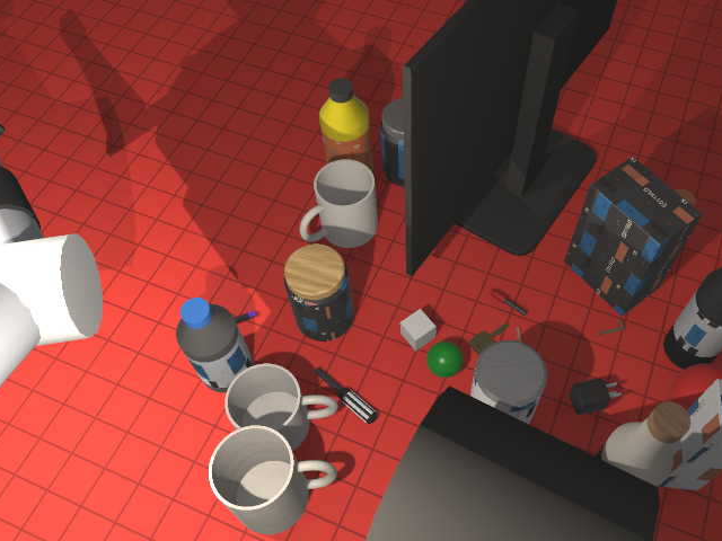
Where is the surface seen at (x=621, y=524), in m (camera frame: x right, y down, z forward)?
(0.117, 0.115, 0.314)

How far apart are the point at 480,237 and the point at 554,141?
0.198 meters

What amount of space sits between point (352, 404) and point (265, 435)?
12.8 cm

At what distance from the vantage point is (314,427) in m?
0.818

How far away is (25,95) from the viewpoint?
1.129 m

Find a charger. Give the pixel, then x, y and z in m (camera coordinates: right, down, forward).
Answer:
(591, 396), at (0.257, 0.140, 0.778)

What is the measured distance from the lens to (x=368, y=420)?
0.805 meters

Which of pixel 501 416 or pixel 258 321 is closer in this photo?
pixel 501 416

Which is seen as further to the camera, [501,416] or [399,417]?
[399,417]

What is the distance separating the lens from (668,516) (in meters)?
0.739

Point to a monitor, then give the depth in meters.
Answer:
(491, 114), 0.760 meters

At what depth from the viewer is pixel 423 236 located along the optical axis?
0.775 meters

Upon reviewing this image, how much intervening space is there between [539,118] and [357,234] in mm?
271

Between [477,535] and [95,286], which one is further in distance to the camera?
[95,286]

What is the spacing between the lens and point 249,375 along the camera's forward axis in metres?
0.786

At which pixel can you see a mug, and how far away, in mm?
[274, 402], 833 mm

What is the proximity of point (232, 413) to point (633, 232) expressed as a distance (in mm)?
477

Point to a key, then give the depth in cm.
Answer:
(485, 339), 85.7 cm

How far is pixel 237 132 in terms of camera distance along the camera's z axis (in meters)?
1.063

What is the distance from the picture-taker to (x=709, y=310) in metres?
0.721

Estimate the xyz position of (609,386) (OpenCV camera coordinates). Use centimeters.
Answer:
(28.4, 13.2, 79.5)
